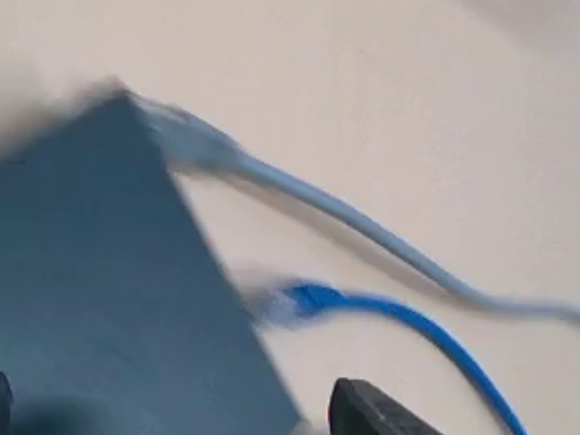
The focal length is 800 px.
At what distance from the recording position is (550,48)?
1.523ft

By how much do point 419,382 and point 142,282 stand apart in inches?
6.64

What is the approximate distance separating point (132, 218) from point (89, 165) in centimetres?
1.6

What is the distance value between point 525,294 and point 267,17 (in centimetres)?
20.7

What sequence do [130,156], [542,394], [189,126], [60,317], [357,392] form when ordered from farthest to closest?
[542,394]
[189,126]
[130,156]
[60,317]
[357,392]

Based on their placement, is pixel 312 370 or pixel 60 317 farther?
pixel 312 370

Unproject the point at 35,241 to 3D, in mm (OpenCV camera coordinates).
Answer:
(-52, 5, 159)

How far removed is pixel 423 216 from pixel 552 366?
137 mm

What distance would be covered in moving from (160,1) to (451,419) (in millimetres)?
204

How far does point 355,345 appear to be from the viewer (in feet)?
0.94

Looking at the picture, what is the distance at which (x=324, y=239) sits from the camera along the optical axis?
28.0cm

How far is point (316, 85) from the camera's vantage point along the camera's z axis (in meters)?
0.29

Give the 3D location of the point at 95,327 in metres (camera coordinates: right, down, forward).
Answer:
(-0.042, 0.023, 0.168)

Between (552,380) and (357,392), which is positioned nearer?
(357,392)

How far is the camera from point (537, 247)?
0.42 meters

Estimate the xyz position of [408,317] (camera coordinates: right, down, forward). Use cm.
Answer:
(4.5, 3.8, 31.0)

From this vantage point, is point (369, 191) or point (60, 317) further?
point (369, 191)

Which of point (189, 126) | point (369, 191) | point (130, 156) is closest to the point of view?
point (130, 156)

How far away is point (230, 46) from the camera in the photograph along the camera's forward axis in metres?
0.26

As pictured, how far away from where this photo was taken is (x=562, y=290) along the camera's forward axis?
440mm

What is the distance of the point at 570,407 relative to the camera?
0.43 m

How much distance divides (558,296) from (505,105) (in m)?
0.10

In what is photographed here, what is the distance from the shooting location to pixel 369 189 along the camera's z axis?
12.06 inches
